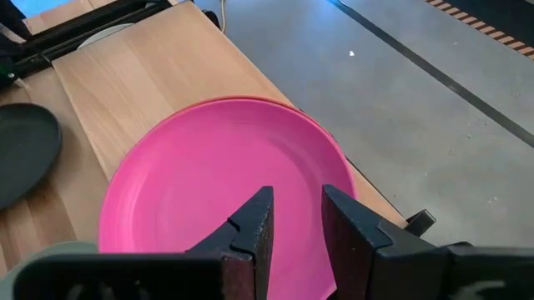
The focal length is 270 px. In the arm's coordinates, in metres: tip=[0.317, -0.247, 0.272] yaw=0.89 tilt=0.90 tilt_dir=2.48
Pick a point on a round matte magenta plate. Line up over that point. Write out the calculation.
Round matte magenta plate: pixel (236, 145)
Going straight down, the gripper lands at: (290, 252)
Gap right in the image ≈ -0.048 m
Gap up in the image ≈ 0.094 m
Image right, in the arm's axes = (cos(yaw), sin(yaw)) = (cos(0.89), sin(0.89)) = (0.629, 0.777)
Image up, in the arm's axes = (-sin(yaw), cos(yaw)) = (-0.777, 0.629)
Move = gap right · image right + gap up · image up = -0.048 · (0.629, 0.777) + 0.094 · (-0.777, 0.629) = (-0.103, 0.022) m
New position = tip + move = (0.317, -0.247) + (-0.103, 0.022) = (0.214, -0.225) m
Length of the move = √((-0.103)² + 0.022²) = 0.105 m
Lined up before the move (within 0.02 m)? 0.105 ≥ 0.02, so no
